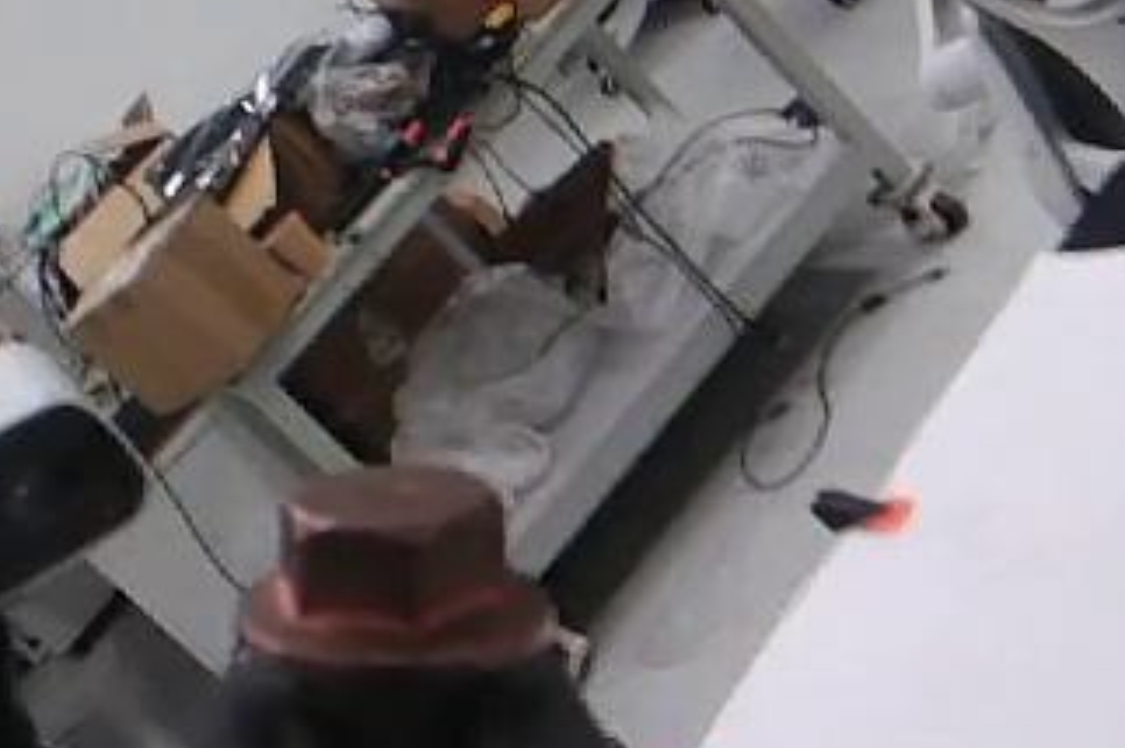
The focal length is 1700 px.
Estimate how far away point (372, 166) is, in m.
2.465
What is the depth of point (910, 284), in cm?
249.7
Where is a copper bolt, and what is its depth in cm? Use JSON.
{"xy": [400, 578], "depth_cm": 10.2}
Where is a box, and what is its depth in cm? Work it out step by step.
Pixel: (179, 316)
Edge pixels: (118, 378), (251, 239)
Span in pixels = sqrt((251 - 118)^2 + (378 - 239)^2) = 192 px
Actual span ≈ 26.1 cm
Distance = focal length * actual span / span in pixels = 1700 * 26.1 / 192 = 231.1 cm
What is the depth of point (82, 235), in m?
2.686
